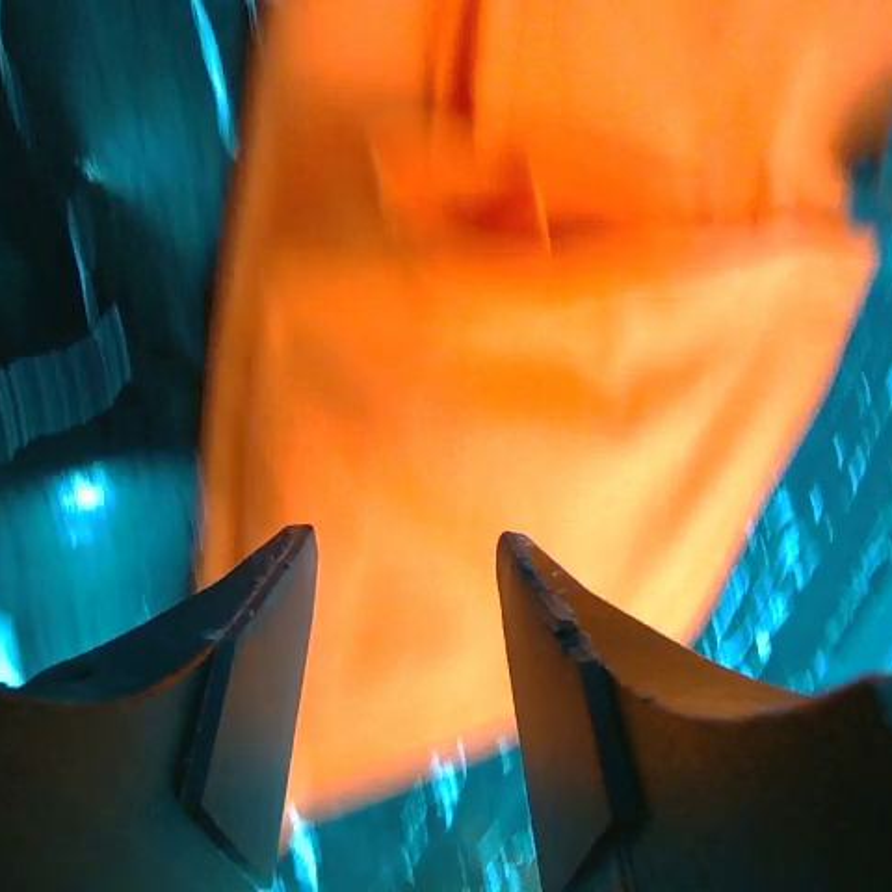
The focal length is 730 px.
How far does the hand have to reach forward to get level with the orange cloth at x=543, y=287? The forward distance from the fingertips along the gripper's pointing direction to the orange cloth at x=543, y=287 is 66 millimeters.
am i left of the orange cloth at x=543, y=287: Yes.
